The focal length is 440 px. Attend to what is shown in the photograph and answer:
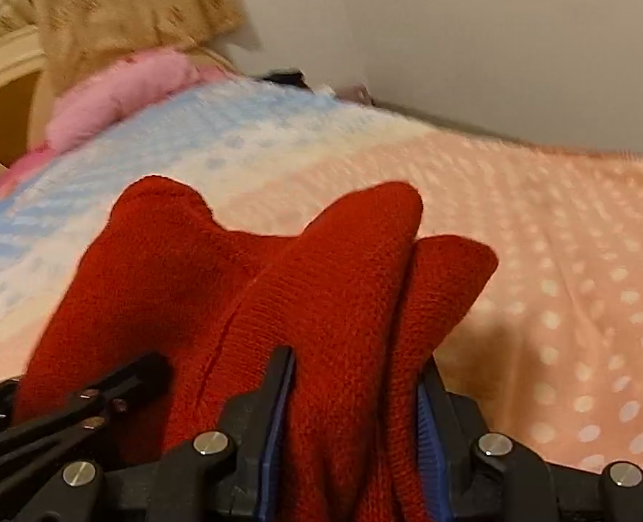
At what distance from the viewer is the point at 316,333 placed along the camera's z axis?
0.371 ft

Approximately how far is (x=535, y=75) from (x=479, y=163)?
1069mm

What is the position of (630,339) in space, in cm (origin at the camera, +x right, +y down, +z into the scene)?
(12.9, 3.5, 15.2)

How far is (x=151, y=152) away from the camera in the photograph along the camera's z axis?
2.470 ft

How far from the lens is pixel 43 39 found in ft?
4.489

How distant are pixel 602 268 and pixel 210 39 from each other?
6.346 feet

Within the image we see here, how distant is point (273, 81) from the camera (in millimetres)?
1686

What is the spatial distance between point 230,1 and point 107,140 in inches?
39.28

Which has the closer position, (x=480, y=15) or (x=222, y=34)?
(x=480, y=15)

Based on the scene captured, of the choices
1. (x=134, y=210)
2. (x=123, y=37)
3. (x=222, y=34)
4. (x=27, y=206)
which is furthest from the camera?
(x=222, y=34)

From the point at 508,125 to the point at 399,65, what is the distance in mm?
617

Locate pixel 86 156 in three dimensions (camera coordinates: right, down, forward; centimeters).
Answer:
(-61.3, -26.3, 100.8)

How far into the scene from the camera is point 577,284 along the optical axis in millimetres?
201

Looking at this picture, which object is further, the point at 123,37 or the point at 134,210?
the point at 123,37

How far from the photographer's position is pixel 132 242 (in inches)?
6.73

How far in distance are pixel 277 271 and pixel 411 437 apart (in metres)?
0.063

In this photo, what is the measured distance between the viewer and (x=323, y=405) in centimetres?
9.7

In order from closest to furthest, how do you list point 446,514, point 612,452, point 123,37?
1. point 446,514
2. point 612,452
3. point 123,37

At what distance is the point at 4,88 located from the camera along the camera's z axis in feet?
4.562

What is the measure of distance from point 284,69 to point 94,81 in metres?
0.882

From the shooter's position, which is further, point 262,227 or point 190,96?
point 190,96

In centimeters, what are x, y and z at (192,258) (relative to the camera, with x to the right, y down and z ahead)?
(-5.1, -0.1, 16.9)

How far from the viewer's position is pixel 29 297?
1.416ft
